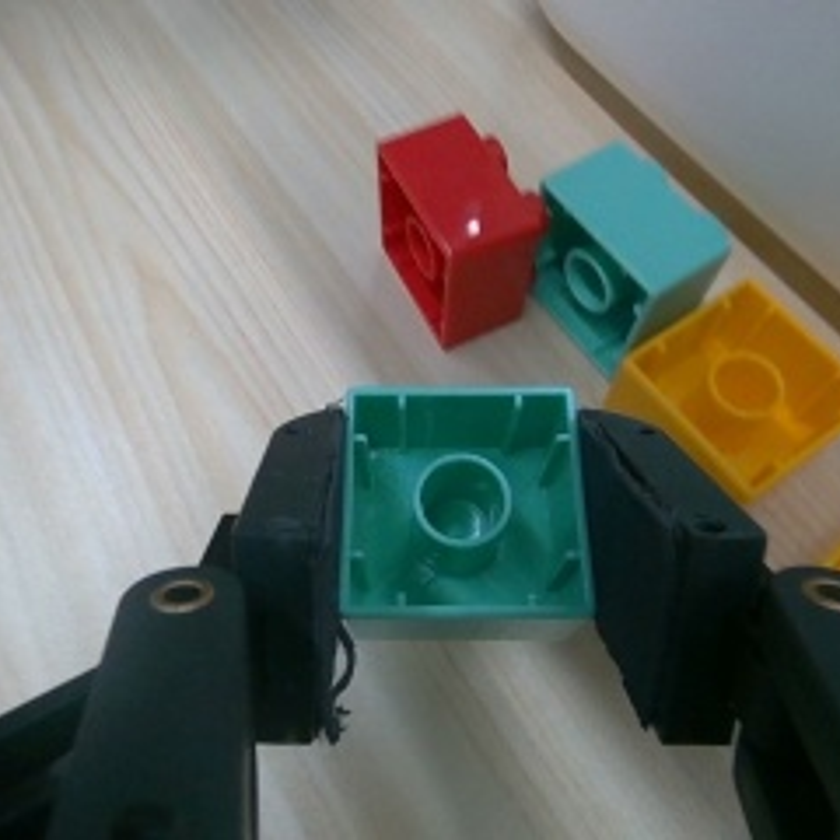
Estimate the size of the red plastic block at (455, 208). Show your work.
Real size ≈ 4.1 cm
Edge pixels: (422, 131), (504, 321)
Size in the image = sqrt((504 - 422)^2 + (321 - 131)^2) = 207 px
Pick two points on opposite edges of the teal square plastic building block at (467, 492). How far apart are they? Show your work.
Real size ≈ 3.1 cm
Edge pixels: (467, 390), (467, 635)
Size in the image = 635 - 390 = 245 px
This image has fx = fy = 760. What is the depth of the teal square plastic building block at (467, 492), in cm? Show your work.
Distance = focal length * real size / size in the image = 760 * 3.1 / 245 = 9.6 cm
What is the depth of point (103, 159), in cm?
18.7
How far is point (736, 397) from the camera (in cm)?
13.8
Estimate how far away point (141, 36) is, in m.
0.207
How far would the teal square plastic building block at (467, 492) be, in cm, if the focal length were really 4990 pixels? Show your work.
Distance = focal length * real size / size in the image = 4990 * 3.1 / 245 = 63.1 cm
